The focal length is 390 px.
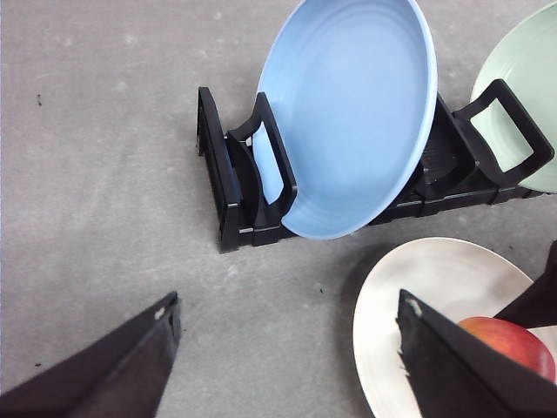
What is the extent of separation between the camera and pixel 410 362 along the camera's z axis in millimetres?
112

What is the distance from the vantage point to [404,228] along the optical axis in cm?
40.5

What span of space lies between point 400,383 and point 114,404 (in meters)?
0.283

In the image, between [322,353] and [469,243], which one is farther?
[469,243]

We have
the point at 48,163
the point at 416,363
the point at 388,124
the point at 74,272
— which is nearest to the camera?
the point at 416,363

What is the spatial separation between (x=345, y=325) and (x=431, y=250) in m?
0.108

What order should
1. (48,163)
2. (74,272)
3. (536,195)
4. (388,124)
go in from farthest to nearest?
(536,195) > (48,163) > (74,272) > (388,124)

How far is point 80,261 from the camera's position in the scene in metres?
0.319

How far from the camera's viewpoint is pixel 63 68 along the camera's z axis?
416mm

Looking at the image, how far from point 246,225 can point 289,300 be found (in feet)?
0.246

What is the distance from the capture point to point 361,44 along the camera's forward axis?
1.016 feet

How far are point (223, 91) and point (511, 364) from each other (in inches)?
16.42

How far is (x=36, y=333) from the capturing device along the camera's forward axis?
28.7 centimetres

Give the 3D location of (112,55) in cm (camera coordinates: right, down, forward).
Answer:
(-19.6, -16.9, 43.9)

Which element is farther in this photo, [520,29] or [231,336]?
[520,29]

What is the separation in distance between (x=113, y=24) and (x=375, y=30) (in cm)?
32.8

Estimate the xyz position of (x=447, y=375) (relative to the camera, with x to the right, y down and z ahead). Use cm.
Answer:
(3.6, 3.8, 9.1)

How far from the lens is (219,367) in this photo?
0.302 metres

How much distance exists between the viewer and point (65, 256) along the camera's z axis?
0.319 meters

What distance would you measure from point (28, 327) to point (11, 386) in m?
0.040

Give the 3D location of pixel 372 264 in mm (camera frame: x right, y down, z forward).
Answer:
(79, 53, 376)

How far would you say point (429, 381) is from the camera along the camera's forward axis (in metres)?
0.101

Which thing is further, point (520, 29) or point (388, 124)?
point (520, 29)
